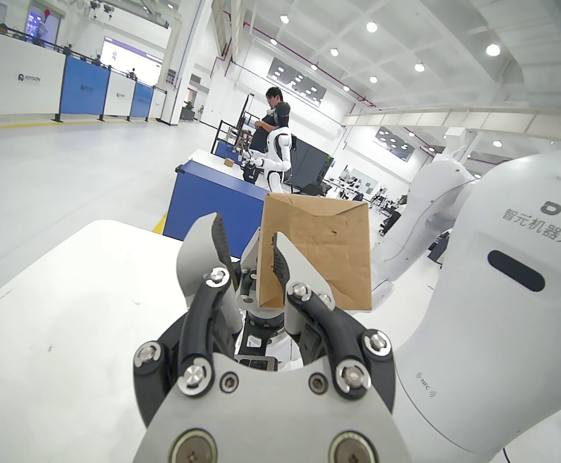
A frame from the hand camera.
Out of the spot at pixel (x=52, y=294) and the spot at pixel (x=72, y=393), closest to the camera is the spot at pixel (x=72, y=393).
Measured from the camera, the farther of the spot at pixel (x=500, y=230) and the spot at pixel (x=102, y=325) is the spot at pixel (x=102, y=325).
The spot at pixel (x=168, y=85) appears at a camera distance of 225.0 inches.
Relative to the camera, the spot at pixel (x=481, y=72) sits at a depth of 159.7 inches.
The spot at pixel (x=240, y=38) has a depth from the camera of 247.2 inches.
The distance separating the spot at pixel (x=72, y=393) and the spot at pixel (x=168, y=85) is roughly 298.0 inches.
